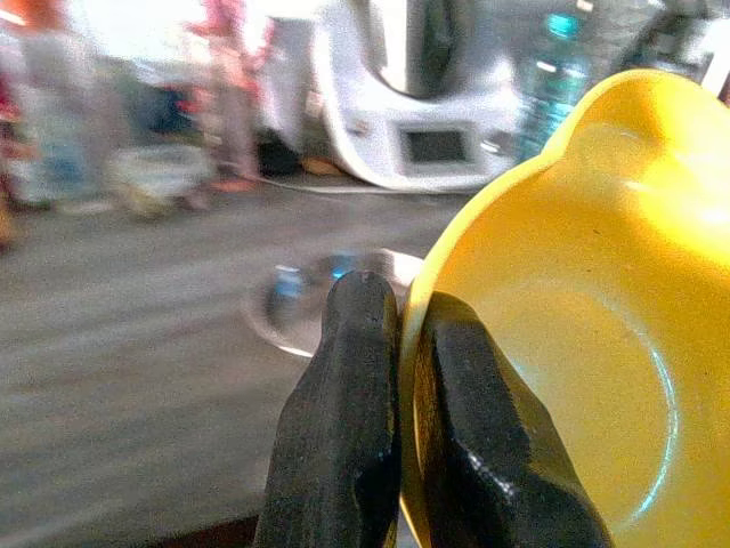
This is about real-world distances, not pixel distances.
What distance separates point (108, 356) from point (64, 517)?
123mm

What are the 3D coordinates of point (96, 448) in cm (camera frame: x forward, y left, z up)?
(24.7, 14.6, -9.6)

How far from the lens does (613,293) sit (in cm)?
14.3

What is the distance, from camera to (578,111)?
0.353 feet

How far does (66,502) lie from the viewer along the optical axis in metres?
0.22

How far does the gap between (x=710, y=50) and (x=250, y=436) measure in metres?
0.80

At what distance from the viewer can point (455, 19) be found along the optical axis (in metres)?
0.62

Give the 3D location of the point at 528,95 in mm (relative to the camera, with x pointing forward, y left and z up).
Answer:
(582, -203, 221)

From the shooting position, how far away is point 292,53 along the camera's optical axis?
777mm

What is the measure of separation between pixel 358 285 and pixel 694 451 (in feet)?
0.40

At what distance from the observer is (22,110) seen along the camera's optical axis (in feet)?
1.75

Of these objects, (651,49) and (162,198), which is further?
(651,49)

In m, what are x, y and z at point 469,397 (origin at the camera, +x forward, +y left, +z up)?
(0.064, -0.014, -0.018)

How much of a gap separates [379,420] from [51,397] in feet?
0.98

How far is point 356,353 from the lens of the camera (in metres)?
0.07

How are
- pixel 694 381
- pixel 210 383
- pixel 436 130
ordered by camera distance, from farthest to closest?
1. pixel 436 130
2. pixel 210 383
3. pixel 694 381

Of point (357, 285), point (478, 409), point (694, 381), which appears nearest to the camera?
point (478, 409)

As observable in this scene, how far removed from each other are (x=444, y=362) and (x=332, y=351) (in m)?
0.02

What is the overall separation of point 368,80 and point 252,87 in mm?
196

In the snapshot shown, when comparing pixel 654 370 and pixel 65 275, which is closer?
pixel 654 370

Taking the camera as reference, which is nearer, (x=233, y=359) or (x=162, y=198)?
(x=233, y=359)

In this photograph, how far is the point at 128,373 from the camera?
30.1cm

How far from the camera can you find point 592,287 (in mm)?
142
